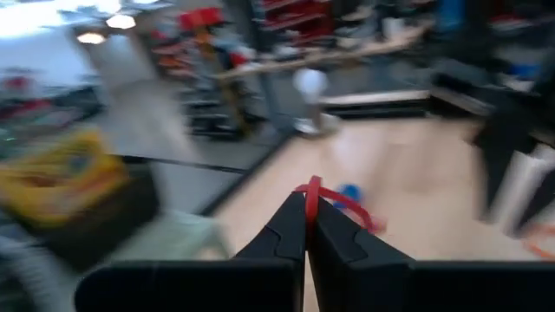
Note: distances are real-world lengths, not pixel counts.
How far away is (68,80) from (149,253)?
202.98 inches

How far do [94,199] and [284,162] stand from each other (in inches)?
17.05

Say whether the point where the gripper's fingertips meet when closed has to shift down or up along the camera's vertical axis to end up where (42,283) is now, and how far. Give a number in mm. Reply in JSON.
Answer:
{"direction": "down", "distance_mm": 64}

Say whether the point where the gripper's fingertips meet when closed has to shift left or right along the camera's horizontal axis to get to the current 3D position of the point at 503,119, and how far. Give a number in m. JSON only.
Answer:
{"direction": "right", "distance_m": 0.150}

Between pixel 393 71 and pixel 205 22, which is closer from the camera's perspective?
pixel 393 71

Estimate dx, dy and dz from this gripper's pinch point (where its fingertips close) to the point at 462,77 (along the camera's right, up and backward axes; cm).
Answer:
(12.7, 8.0, -10.0)

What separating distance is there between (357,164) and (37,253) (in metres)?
0.470

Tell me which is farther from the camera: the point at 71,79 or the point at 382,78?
the point at 71,79

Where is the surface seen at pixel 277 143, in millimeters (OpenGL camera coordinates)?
(-7, 37, -691)

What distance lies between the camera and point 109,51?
4.358m

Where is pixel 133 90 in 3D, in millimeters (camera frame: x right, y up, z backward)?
(-2428, 1133, -4642)

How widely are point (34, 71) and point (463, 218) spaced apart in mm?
5259

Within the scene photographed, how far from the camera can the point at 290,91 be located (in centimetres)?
413.7

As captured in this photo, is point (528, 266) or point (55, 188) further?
point (55, 188)

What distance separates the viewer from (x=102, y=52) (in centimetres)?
434.1

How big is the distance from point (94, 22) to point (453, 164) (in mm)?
5279

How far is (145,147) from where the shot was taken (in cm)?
394.1

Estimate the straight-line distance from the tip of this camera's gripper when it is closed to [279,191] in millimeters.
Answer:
426

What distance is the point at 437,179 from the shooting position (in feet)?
1.410

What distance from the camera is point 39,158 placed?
220 millimetres

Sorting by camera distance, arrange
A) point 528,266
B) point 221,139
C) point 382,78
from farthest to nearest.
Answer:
point 221,139
point 382,78
point 528,266

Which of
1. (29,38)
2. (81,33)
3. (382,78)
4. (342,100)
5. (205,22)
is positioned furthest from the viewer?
(81,33)

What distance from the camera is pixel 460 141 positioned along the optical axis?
0.498m

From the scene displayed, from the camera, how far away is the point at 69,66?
4.174 metres

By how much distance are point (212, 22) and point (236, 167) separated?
1.512m

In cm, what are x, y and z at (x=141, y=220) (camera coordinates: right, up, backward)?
(-12.4, -5.5, -25.0)

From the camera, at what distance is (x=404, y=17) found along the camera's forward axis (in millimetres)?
2018
